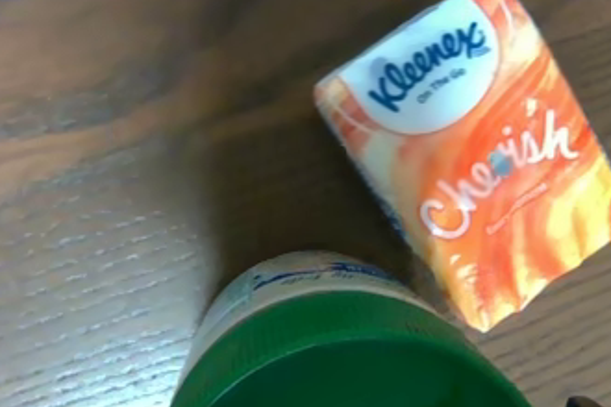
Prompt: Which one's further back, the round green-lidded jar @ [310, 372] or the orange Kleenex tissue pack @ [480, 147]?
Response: the orange Kleenex tissue pack

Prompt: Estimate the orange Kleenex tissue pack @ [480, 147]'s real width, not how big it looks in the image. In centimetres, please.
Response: ~5.3 cm

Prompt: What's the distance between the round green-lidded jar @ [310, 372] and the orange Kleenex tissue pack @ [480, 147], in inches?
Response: ~3.2 in

